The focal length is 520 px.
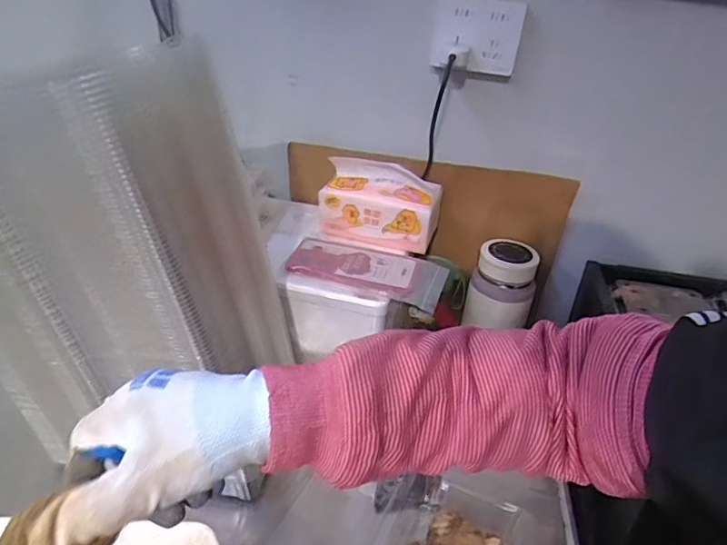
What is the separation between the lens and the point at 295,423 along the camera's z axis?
0.933 feet

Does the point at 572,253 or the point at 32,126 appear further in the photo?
the point at 572,253

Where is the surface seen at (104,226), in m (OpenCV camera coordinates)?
(-0.195, -0.035, 0.389)

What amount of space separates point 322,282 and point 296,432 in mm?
377

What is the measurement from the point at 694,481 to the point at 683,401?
1.38 inches

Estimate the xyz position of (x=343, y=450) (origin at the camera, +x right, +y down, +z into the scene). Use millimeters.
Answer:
(-12, 101, 291)

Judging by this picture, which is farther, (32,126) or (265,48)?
(265,48)

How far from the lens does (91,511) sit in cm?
25.3

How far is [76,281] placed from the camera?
42.8 cm

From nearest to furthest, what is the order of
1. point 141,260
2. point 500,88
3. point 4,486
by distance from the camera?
point 141,260 < point 4,486 < point 500,88

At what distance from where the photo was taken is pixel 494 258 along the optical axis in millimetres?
742

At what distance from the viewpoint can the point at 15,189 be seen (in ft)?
1.297

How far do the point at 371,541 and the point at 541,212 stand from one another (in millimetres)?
496

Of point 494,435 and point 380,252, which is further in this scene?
point 380,252

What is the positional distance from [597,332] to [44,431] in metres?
0.573

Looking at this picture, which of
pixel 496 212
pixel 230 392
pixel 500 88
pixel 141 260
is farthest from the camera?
pixel 496 212

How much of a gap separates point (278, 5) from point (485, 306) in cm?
52.5

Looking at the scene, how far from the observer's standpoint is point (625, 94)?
785 mm

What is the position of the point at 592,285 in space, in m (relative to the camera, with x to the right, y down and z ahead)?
(0.352, 0.020, 0.790)

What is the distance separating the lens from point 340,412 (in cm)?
28.8

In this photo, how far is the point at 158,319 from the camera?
0.430 meters

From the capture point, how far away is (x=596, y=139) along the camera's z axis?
3.068ft

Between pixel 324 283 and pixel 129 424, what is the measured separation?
0.387 metres
